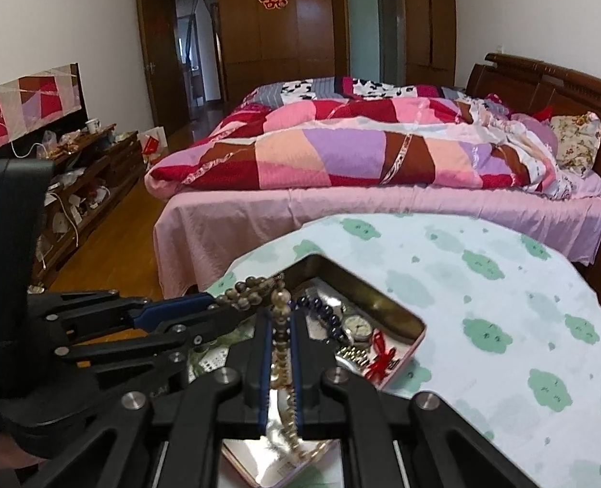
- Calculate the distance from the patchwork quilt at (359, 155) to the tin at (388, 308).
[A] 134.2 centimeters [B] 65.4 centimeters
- B
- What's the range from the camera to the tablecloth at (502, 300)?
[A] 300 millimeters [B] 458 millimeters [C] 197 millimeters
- A
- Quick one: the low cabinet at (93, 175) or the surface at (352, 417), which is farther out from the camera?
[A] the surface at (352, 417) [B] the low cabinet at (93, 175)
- B
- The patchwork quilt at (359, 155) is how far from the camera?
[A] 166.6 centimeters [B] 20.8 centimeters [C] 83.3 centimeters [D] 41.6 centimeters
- C
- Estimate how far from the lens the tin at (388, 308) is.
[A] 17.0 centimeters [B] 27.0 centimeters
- B
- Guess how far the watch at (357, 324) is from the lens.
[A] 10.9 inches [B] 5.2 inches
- A
